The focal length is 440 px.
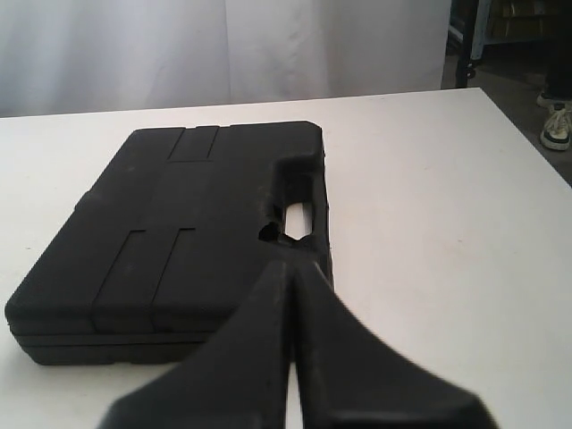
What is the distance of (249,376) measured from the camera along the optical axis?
6.4 centimetres

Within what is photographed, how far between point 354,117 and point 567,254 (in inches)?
12.53

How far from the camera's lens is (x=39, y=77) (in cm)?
79.1

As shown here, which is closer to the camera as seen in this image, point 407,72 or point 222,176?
point 222,176

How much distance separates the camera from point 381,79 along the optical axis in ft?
2.65

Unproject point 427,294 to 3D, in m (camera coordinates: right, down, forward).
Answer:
(0.111, 0.076, 0.344)

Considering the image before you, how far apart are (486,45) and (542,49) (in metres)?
0.32

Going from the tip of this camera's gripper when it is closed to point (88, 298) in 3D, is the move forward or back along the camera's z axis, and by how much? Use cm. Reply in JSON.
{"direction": "forward", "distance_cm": 16.8}

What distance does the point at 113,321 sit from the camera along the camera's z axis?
0.932ft

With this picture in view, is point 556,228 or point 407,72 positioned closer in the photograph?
point 556,228

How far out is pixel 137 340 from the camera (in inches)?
11.53

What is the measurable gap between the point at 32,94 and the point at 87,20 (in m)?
0.18

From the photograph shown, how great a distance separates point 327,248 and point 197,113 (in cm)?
38.0

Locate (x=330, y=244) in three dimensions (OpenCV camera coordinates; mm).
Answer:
(37, 39, 360)

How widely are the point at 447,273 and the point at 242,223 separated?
0.17 metres

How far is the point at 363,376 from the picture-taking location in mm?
63

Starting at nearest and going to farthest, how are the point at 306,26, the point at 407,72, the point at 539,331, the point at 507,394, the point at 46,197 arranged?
the point at 507,394 < the point at 539,331 < the point at 46,197 < the point at 306,26 < the point at 407,72

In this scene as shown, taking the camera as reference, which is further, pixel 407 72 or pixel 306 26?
pixel 407 72

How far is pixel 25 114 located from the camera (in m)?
0.82

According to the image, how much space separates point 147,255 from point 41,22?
0.62 meters

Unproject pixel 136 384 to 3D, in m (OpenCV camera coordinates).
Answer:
(-0.099, 0.126, 0.297)

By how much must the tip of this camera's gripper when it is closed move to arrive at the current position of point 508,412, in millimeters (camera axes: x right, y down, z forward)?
(132, 95, 146)

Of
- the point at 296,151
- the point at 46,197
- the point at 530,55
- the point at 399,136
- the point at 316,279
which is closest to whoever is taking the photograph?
the point at 316,279

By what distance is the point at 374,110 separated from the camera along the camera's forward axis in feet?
2.05

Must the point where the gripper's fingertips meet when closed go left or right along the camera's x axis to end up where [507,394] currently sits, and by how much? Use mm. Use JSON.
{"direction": "right", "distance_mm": 136}

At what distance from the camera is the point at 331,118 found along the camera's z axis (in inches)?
24.07

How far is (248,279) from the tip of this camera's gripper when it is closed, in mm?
175
